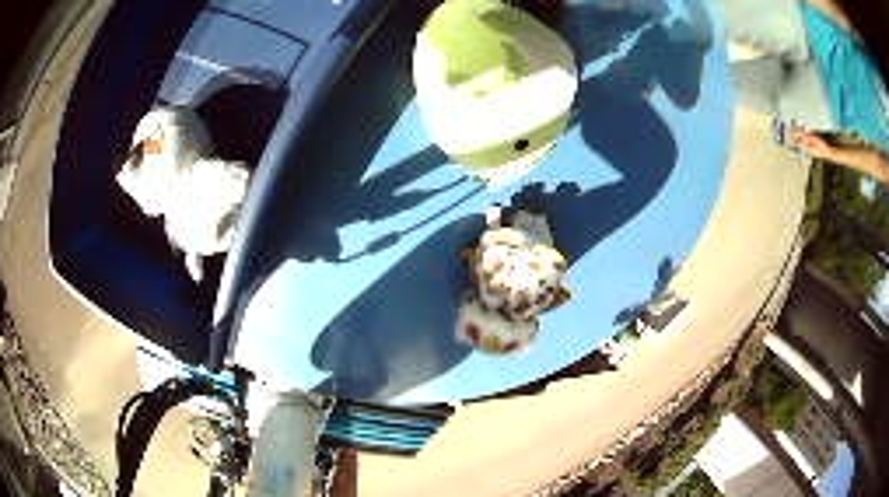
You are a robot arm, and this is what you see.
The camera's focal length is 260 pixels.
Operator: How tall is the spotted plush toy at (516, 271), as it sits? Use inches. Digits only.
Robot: 3.2
